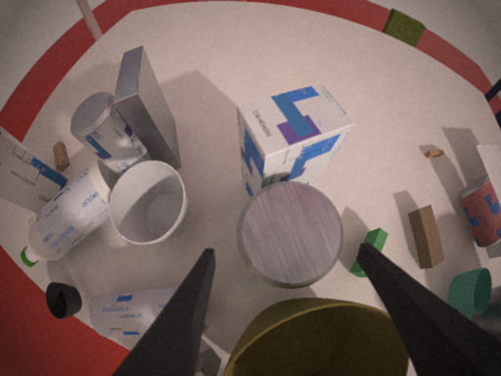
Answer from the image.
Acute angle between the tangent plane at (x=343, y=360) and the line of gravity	10°
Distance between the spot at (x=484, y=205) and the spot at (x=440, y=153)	13 cm
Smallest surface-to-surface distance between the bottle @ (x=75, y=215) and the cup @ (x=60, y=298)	3 cm
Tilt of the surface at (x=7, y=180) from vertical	0°
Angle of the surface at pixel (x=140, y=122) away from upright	0°
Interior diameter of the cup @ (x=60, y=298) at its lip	5 cm
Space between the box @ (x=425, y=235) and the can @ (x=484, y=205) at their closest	10 cm
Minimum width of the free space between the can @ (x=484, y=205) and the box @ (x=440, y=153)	8 cm
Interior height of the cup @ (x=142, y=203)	6 cm
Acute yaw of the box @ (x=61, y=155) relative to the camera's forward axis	43°
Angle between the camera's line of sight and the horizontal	69°
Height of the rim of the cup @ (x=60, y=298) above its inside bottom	3 cm
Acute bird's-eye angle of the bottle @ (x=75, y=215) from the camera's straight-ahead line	53°
